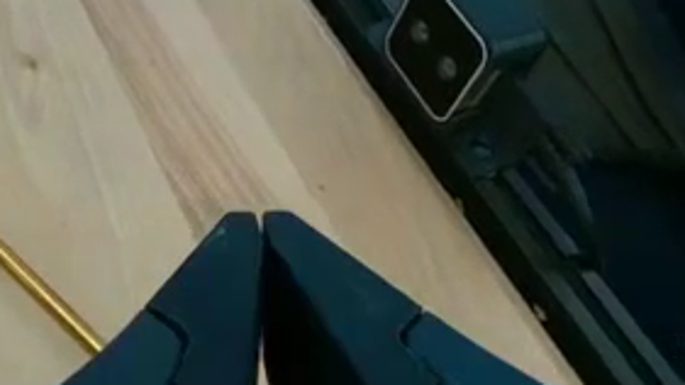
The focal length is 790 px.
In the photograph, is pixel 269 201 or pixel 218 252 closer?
pixel 218 252

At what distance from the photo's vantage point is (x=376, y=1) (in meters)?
0.353

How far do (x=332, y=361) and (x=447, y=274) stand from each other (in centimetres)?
22.2

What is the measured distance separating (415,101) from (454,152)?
0.024 meters

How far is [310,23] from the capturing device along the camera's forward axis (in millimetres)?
342

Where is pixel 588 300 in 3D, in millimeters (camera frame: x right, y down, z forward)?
(82, 36, 297)

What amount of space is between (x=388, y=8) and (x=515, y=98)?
3.33 inches

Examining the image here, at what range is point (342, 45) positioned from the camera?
1.148 ft

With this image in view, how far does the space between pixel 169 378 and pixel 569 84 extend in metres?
0.539

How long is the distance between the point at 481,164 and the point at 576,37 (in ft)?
0.955

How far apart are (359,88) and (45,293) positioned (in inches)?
6.04

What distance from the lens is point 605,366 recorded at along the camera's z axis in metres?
0.284

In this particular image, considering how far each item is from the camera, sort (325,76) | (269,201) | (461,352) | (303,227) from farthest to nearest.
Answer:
(325,76), (269,201), (303,227), (461,352)

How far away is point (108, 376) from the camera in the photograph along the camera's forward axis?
6.2 centimetres

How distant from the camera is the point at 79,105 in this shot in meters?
0.292

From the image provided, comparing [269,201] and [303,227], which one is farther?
[269,201]

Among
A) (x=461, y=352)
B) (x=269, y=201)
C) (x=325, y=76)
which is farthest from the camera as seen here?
(x=325, y=76)

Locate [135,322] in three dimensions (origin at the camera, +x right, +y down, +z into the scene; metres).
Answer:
(-0.019, 0.012, 0.071)

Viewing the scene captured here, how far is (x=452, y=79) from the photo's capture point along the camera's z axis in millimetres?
295

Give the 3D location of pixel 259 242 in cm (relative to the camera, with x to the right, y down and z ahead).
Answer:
(-1.0, 0.6, 9.5)

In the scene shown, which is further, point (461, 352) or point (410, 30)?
point (410, 30)

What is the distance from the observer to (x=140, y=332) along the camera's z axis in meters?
0.069

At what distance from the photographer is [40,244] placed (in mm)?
259
